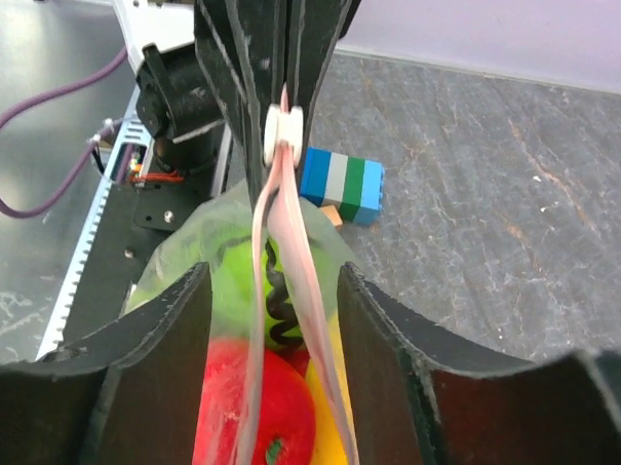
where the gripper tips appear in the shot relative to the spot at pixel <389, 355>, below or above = above
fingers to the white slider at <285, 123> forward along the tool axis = 2.2 cm
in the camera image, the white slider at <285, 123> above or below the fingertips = above
